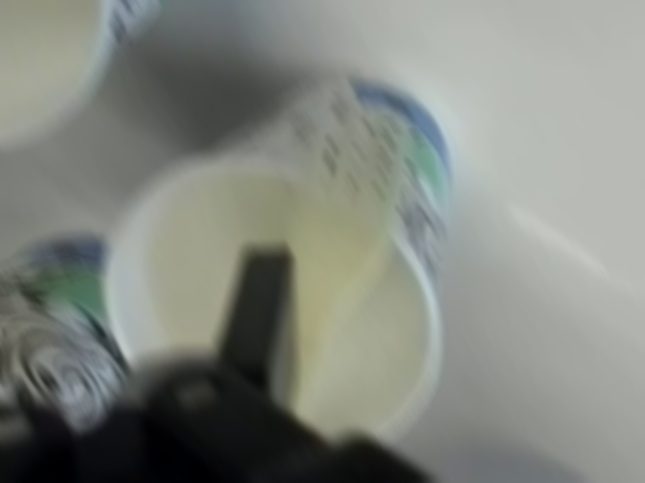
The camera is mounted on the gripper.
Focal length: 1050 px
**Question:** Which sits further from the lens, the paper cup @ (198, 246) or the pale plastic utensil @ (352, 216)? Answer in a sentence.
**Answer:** The paper cup is farther.

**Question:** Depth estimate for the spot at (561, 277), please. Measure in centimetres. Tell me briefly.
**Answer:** Depth: 37.1 centimeters.

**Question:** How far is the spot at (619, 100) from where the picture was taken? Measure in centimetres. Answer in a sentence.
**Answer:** The camera is 33.5 centimeters from the spot at (619, 100).

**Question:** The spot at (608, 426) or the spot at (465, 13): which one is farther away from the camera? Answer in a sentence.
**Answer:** The spot at (608, 426) is the farther one.

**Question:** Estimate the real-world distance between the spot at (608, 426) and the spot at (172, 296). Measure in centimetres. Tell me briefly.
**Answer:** About 18.8 centimeters.

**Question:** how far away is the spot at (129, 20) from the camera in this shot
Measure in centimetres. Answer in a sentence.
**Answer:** The depth is 26.5 centimeters.

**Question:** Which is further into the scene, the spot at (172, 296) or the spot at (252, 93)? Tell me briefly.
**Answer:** The spot at (252, 93).

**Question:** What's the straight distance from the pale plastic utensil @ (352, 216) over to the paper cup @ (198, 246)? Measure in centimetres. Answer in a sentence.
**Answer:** That's roughly 6.2 centimeters.

